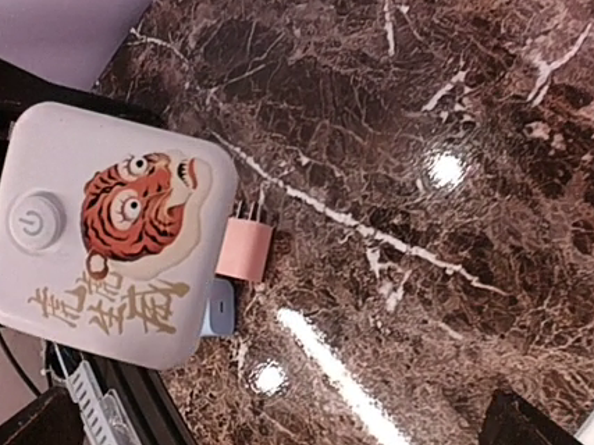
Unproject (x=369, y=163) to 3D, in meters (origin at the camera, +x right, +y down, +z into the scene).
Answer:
(0.049, -0.040, 0.320)

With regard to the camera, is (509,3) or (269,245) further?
(269,245)

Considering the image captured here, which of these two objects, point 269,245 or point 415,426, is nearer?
point 415,426

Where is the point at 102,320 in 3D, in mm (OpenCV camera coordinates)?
(-45, 23, 103)

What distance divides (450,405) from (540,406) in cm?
5.3

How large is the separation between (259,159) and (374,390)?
198mm

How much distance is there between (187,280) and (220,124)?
32.5 centimetres

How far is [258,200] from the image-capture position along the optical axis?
367mm

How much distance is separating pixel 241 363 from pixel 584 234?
0.810 ft

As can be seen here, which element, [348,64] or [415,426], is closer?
[415,426]

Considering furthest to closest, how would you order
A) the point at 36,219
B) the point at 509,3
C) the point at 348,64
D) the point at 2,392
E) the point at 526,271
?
the point at 2,392 → the point at 348,64 → the point at 509,3 → the point at 526,271 → the point at 36,219

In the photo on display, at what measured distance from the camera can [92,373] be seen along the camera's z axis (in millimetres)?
436

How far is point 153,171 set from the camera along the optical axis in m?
0.103

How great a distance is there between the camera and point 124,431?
0.390 m

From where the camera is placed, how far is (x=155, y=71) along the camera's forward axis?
49.7 cm

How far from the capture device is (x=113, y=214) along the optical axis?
4.01 inches

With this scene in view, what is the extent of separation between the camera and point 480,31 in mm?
292

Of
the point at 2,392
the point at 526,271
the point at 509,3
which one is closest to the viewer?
the point at 526,271

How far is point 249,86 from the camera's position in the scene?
0.404 m

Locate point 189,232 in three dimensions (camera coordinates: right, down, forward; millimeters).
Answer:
(-24, 2, 106)

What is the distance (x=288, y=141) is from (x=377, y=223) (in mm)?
104

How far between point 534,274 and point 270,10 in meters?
0.325

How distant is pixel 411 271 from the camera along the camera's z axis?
287mm
